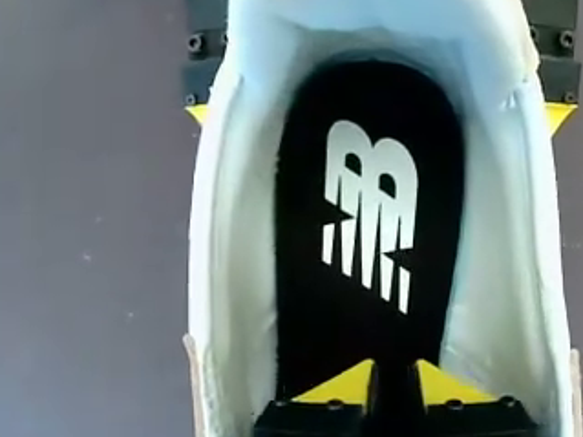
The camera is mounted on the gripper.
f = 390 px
Depth check: which is nearer the camera, point <158, 379> or point <488, 410>? Answer in a sentence.
=> Of point <158, 379> and point <488, 410>, the camera is closer to point <488, 410>.
distance from camera to point <561, 213>? Give it in centimetres. Answer in a sentence.
=> From where the picture was taken, point <561, 213> is about 13.5 cm away.
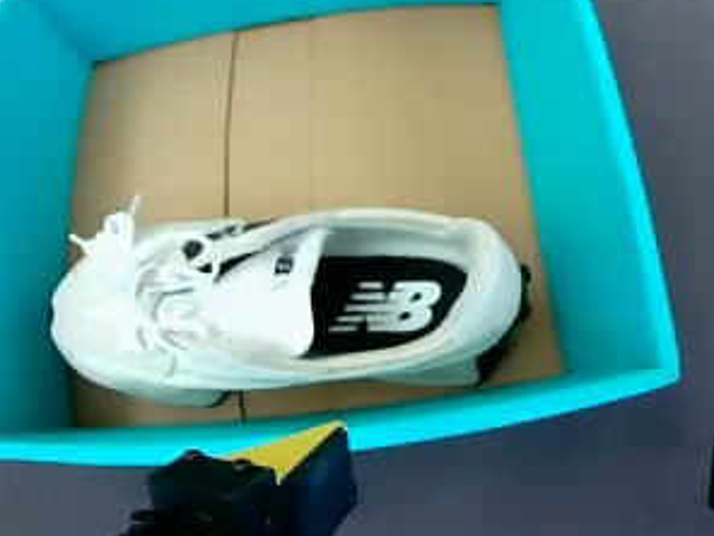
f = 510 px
Depth check: which is nearer the camera, point <379, 288> or point <394, 223>? Answer in a sentence.
=> Of point <379, 288> and point <394, 223>, the camera is closer to point <394, 223>.
distance from camera to point <408, 498>? Give it in centimetres. Answer in a sentence.
=> From where the picture was taken, point <408, 498> is about 29.8 cm away.
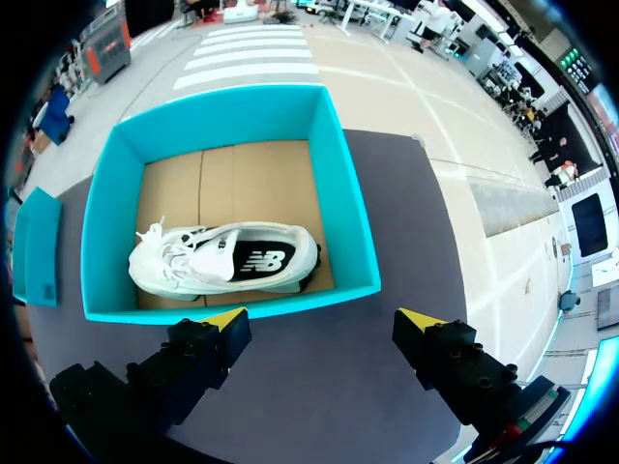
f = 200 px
Depth check: which is nearer the camera, point <210, 128> or point <475, 136>? Answer in a sentence.
=> Of point <210, 128> and point <475, 136>, the camera is closer to point <210, 128>.
distance from camera to point <270, 99>? Give it in centimetres. Answer in a sentence.
=> From where the picture was taken, point <270, 99> is about 25.1 cm away.
